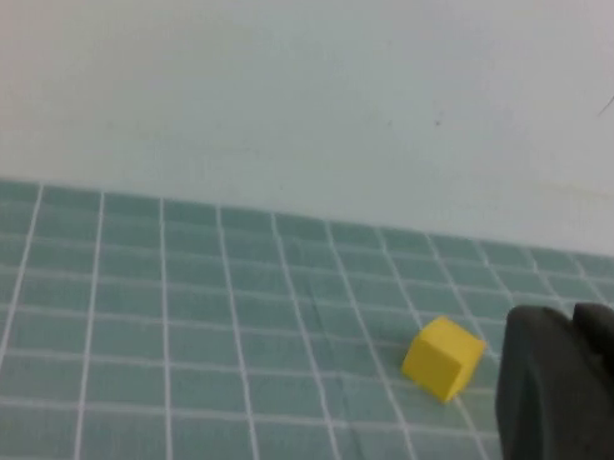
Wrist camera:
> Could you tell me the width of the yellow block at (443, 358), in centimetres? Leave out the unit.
4.7
